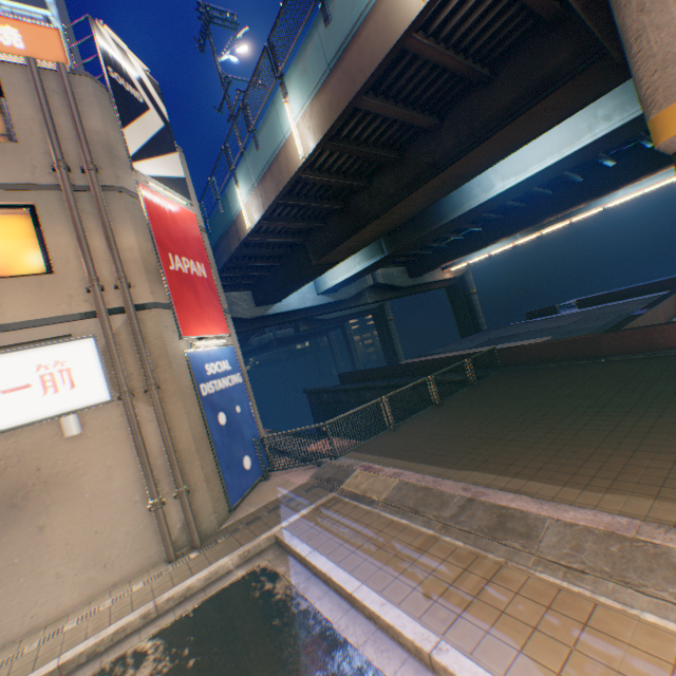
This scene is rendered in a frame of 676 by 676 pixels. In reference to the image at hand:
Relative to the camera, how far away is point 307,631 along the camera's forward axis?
4770 millimetres

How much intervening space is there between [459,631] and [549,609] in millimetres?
1039

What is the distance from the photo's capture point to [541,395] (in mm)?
10648

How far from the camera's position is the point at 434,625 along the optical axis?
13.3 feet

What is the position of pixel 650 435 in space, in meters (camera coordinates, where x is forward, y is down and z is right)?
(6.50, 1.88, 6.00)

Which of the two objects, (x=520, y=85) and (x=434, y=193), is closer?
(x=520, y=85)

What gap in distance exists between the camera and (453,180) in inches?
459

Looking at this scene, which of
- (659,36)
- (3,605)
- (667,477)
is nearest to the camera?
(659,36)

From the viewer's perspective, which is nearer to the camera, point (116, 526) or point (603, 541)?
point (603, 541)

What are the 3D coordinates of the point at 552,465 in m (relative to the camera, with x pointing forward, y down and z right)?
(6.45, 2.43, 4.10)

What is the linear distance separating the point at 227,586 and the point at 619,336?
1437cm

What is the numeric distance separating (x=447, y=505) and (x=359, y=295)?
26.9 m

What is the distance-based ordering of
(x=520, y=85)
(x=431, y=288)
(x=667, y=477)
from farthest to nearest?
(x=431, y=288) → (x=520, y=85) → (x=667, y=477)

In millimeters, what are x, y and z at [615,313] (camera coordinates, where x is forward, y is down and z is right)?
(23141, -1699, 18983)

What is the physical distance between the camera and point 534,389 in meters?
11.5

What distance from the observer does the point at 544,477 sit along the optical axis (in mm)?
6117

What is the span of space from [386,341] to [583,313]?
93.2ft

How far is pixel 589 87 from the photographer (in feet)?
27.0

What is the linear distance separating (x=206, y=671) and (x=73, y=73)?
12.5 metres

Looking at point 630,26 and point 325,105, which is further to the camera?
point 325,105

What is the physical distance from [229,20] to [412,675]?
22697mm

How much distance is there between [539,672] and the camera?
324 cm

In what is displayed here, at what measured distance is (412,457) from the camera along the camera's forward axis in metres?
8.73
